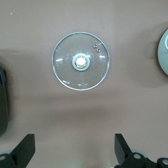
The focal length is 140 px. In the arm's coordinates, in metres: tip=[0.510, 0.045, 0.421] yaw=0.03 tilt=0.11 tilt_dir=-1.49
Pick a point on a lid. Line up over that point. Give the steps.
Lid: pixel (80, 61)
Where the gripper would land: (80, 80)
Offset right in the image ≈ 0.004 m
Offset up in the image ≈ 0.082 m
Image right, in the arm's axes = (cos(yaw), sin(yaw)) = (cos(0.03), sin(0.03)) = (1.000, 0.030)
Image up, in the arm's axes = (-sin(yaw), cos(yaw)) = (-0.030, 1.000)
Move = offset right × image right + offset up × image up = 0.004 × (1.000, 0.030) + 0.082 × (-0.030, 1.000) = (0.002, 0.082) m
Target = tip + move = (0.510, 0.045) + (0.002, 0.082) = (0.512, 0.127) m
Distance to move = √(0.002² + 0.082²) = 0.082 m
Lined up already (within 0.02 m)? 0.082 ≥ 0.02, so no
